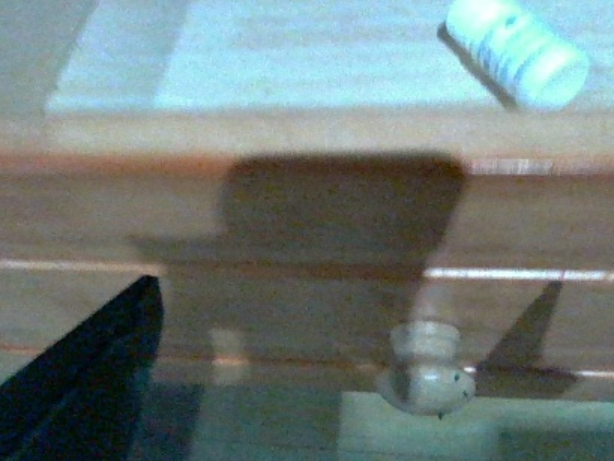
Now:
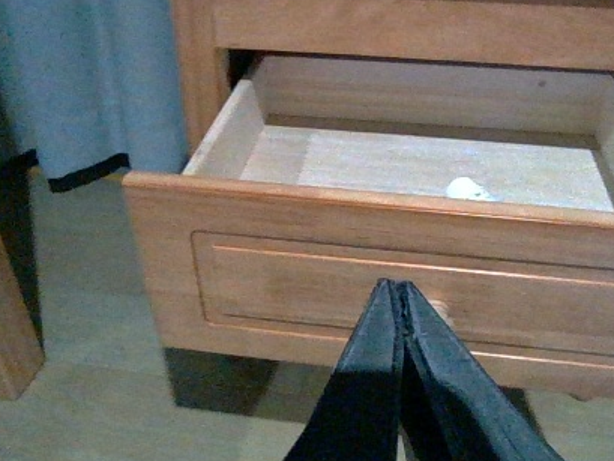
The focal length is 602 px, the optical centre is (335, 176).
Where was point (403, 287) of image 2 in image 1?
on the gripper
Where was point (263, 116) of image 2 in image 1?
out of view
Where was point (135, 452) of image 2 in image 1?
hidden
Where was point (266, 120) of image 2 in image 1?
out of view
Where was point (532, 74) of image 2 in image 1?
out of view
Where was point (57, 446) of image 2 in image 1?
out of view
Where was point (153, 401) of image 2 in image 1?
hidden
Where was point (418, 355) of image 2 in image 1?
on the gripper
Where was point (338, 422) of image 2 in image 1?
on the gripper
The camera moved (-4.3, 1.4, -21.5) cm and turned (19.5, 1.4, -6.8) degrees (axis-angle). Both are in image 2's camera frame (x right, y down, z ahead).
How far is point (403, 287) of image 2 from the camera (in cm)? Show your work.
Same point in image 1: it moves with the camera, so can't triangulate
Depth by eye ≈ 9.7 cm
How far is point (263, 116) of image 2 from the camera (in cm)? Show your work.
Same point in image 1: out of view, so can't triangulate
Depth by eye ≈ 56.7 cm
